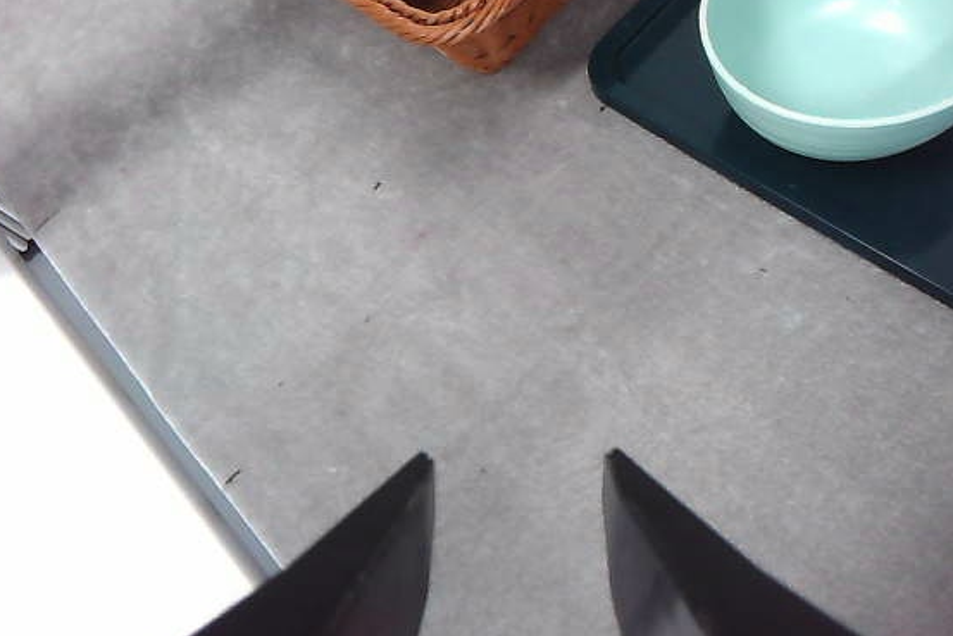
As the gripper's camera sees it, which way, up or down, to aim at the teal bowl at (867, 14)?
Up
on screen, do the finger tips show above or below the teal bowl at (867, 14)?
Below
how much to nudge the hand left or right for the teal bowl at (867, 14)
Right 16.2 centimeters
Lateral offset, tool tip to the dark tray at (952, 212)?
Right 17.5 centimeters
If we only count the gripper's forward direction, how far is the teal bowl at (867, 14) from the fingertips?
Approximately 27.6 centimeters
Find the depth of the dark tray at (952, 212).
Approximately 31.3 centimeters
